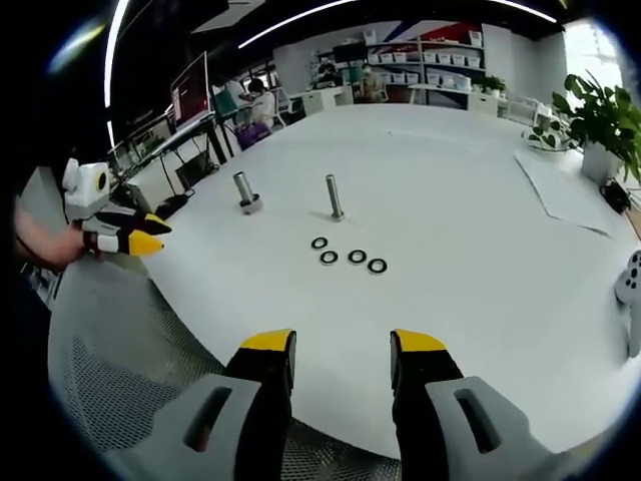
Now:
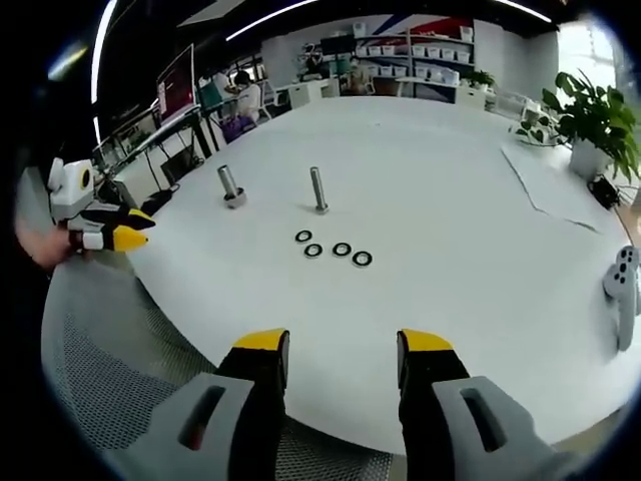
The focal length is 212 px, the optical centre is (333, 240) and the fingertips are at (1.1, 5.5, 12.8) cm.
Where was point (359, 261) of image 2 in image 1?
[374, 268]
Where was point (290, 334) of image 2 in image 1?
[297, 334]
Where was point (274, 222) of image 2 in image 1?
[290, 229]
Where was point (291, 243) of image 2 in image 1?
[307, 249]
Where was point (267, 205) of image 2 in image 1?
[283, 212]
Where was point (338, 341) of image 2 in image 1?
[348, 346]
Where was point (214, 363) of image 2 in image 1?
[225, 366]
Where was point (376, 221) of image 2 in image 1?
[391, 229]
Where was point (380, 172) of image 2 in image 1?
[395, 180]
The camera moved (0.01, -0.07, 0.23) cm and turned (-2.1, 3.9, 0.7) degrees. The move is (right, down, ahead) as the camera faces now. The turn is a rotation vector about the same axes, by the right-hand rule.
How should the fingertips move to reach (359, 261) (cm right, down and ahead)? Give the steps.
Same point in image 1: (374, 268)
Lens distortion: small
With the camera's turn undone = (374, 268) rotated by (2.1, -3.9, -0.7) degrees = (359, 259)
Parallax in y = 259 - 261 = -2 px, too small to triangulate
Depth by eye ≈ 20.9 cm
Right of the camera = (x - centre x) · depth / focal length = (359 - 333) · 20.9 / 212 = 2.6 cm
Down from the camera = (y - centre y) · depth / focal length = (261 - 240) · 20.9 / 212 = 2.1 cm
Offset = (right, down, depth) - fingertips = (2.6, 2.1, 20.9) - (1.1, 5.5, 12.8) = (1.5, -3.4, 8.1) cm
Between the fingers? no
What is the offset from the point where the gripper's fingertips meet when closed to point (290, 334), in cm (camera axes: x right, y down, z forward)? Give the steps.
Same point in image 1: (297, 334)
Lens distortion: small
With the camera's turn undone = (297, 334) rotated by (2.1, -3.9, -0.7) degrees = (284, 327)
Parallax in y = 327 - 334 = -7 px, too small to triangulate
Depth by eye ≈ 16.5 cm
Right of the camera ≈ -3.6 cm
Down from the camera ≈ 8.0 cm
Offset = (right, down, depth) - fingertips = (-3.6, 8.0, 16.5) - (1.1, 5.5, 12.8) = (-4.7, 2.5, 3.7) cm
Between the fingers? no
